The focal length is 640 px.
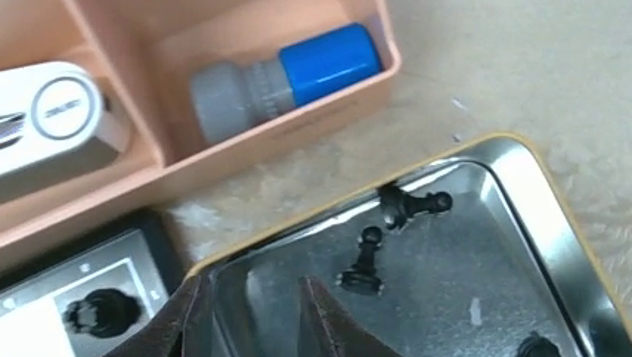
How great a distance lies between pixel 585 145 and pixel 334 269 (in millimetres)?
102

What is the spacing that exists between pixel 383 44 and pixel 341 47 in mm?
16

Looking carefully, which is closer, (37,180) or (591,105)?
(37,180)

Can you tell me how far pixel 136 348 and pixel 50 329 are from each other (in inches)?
5.74

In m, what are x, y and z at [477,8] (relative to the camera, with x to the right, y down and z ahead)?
(0.060, -0.064, 0.253)

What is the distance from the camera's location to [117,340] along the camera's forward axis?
220mm

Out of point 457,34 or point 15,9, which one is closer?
point 15,9

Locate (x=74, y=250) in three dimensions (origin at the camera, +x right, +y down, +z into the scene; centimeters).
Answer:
(-8.8, 2.6, 22.5)

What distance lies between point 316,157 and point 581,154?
9.6 cm

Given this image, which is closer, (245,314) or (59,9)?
(59,9)

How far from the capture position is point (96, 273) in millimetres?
224

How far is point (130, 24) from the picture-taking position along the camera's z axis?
0.23 metres

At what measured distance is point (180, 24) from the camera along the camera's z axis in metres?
0.24

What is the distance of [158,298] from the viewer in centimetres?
22.2

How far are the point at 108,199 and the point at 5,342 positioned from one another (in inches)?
2.83

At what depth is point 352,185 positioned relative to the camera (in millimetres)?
244

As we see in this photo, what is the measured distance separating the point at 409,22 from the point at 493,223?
0.270 feet

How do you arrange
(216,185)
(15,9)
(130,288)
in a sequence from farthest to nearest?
(216,185), (130,288), (15,9)

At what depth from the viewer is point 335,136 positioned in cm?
24.6

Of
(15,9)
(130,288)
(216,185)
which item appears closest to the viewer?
(15,9)

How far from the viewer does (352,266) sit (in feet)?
0.77

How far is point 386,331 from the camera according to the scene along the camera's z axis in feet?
0.76

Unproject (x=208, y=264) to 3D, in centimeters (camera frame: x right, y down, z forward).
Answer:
(-3.9, 3.1, 22.7)
